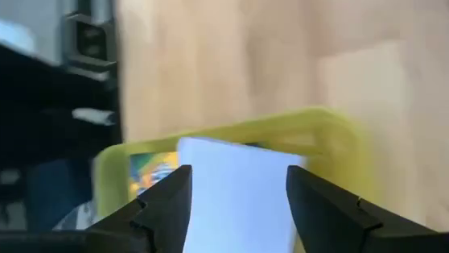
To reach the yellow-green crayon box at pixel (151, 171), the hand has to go left.
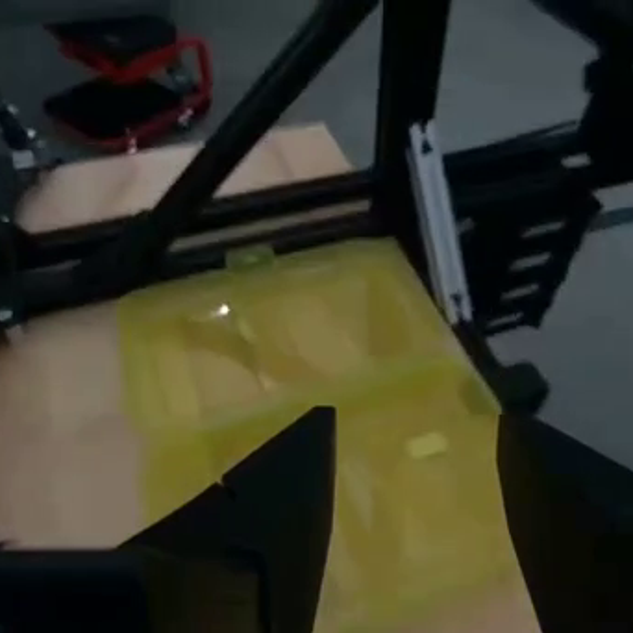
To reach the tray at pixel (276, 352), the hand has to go left.
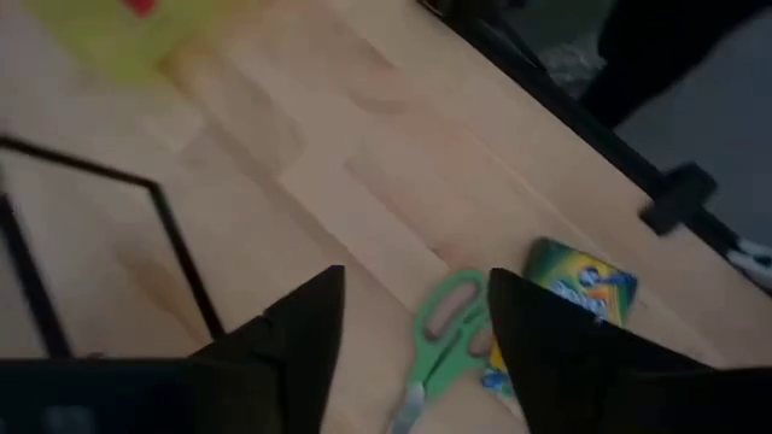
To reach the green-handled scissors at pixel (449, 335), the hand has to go right.
